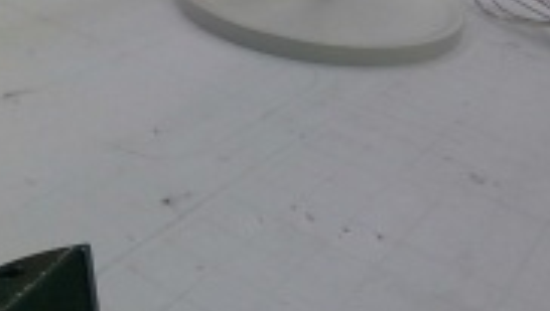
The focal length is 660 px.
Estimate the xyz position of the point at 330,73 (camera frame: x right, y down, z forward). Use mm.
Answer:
(36, -49, 411)

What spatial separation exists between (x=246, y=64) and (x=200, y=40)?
0.138 ft

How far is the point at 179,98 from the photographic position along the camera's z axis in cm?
36.4

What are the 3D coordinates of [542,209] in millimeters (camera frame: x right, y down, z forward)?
(128, 25, 301)

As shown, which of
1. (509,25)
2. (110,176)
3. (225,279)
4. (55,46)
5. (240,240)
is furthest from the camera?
(509,25)

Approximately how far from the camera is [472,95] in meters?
0.412

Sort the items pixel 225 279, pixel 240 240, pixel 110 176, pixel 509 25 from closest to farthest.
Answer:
pixel 225 279 → pixel 240 240 → pixel 110 176 → pixel 509 25

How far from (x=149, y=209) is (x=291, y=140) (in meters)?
0.090

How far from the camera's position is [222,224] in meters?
0.270

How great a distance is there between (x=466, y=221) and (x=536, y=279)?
0.043 meters

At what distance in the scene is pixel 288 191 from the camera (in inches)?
11.61

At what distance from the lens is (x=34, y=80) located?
365 mm

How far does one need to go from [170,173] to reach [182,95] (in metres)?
0.078

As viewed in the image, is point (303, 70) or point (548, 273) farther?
point (303, 70)

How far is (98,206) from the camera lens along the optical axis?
0.274 metres

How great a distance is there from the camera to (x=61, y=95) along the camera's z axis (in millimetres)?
352

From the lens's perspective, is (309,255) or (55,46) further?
(55,46)

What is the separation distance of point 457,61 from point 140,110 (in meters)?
0.227

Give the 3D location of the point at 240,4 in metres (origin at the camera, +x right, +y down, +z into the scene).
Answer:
(-0.021, -0.099, 0.460)

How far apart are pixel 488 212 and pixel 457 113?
0.104m

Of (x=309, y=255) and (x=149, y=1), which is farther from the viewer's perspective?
(x=149, y=1)

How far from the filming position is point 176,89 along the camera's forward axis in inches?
14.69

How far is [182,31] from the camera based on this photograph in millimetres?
444
